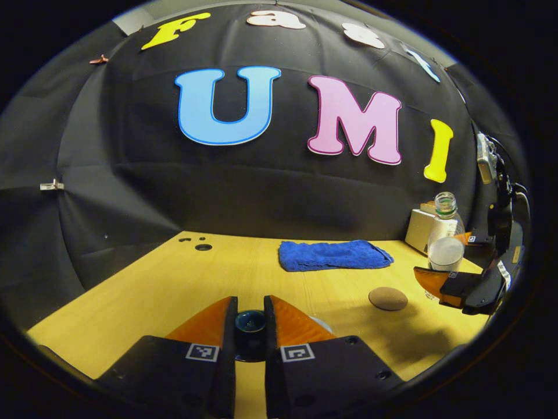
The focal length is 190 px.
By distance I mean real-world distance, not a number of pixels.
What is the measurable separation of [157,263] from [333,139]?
2.103ft

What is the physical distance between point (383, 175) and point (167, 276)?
28.62 inches

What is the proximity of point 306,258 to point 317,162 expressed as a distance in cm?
32.1

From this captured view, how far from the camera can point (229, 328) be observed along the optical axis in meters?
0.09

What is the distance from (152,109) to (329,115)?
57.0 centimetres

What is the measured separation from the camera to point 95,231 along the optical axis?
1.403 ft

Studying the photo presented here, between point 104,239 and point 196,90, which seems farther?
point 104,239

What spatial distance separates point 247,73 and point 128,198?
2.109ft

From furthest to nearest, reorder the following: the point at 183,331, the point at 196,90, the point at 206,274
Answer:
1. the point at 196,90
2. the point at 206,274
3. the point at 183,331

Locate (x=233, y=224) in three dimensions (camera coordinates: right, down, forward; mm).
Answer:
(-158, 59, 630)

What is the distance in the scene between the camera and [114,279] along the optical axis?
0.26m

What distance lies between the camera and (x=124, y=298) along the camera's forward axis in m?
0.22

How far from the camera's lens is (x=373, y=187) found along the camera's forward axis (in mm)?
585

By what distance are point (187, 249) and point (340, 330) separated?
19.04 inches

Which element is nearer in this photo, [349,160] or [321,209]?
[349,160]

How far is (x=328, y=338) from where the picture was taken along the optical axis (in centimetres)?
7.5

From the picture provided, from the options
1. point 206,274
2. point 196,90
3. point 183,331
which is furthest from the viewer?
point 196,90

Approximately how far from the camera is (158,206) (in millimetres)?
580

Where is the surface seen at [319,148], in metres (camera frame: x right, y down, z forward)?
(0.127, -0.206, 0.528)

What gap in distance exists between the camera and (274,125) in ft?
1.64

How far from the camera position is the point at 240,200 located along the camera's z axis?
592mm

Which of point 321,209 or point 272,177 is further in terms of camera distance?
point 321,209

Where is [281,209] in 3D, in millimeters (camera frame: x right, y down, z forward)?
(7, -1, 609)
